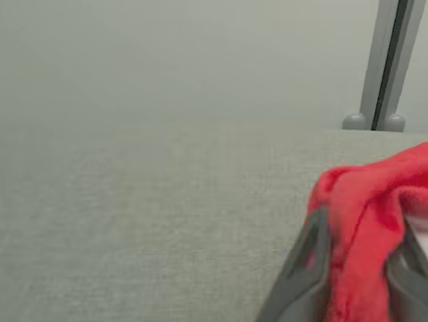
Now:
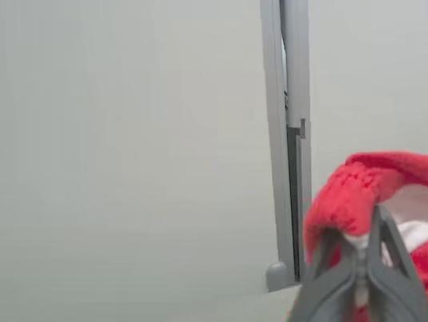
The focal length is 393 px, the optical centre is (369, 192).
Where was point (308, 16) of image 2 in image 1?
out of view
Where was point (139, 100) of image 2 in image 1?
out of view
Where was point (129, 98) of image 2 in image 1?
out of view
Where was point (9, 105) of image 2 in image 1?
out of view
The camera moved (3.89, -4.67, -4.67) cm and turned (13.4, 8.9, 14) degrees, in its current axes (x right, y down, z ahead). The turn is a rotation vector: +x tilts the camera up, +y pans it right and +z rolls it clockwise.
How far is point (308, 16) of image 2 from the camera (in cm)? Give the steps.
Same point in image 1: out of view, so can't triangulate
Estimated depth ≈ 63.1 cm
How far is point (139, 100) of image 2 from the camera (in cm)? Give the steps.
Same point in image 1: out of view, so can't triangulate
Estimated depth ≈ 55.7 cm
